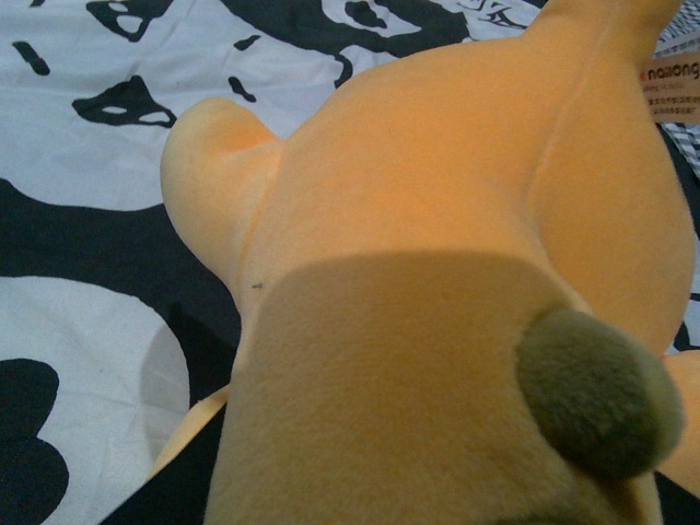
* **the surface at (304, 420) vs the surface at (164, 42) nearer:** surface at (304, 420)
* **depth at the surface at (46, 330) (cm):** 16.0
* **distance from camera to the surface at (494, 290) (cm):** 6.5
